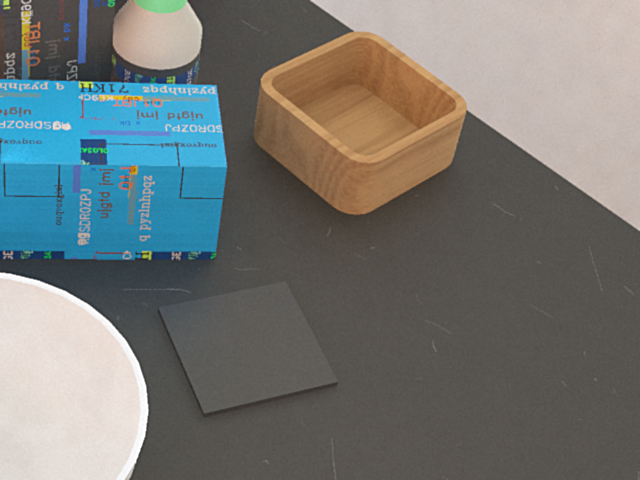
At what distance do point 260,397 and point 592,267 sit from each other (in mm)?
228

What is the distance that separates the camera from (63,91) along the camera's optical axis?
0.751 metres

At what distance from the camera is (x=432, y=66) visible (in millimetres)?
1261

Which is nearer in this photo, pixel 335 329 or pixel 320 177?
pixel 335 329

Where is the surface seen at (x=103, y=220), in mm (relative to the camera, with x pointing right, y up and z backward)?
(-115, 10, -743)

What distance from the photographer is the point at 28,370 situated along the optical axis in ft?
2.231

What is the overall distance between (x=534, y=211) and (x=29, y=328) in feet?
1.062

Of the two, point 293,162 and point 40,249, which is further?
point 293,162

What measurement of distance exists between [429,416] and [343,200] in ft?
0.504

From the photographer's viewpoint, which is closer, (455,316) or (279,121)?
(455,316)

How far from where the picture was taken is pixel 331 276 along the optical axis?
78.1cm

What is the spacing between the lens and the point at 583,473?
0.709 meters

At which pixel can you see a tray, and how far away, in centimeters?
[362,116], 88.0 centimeters

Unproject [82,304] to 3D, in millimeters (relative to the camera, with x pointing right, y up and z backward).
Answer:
(-112, -30, -661)

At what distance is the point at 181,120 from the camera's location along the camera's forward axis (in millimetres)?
748

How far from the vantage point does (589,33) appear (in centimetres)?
111.8

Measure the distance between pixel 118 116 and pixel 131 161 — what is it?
0.036 m

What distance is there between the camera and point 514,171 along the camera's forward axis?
869 millimetres
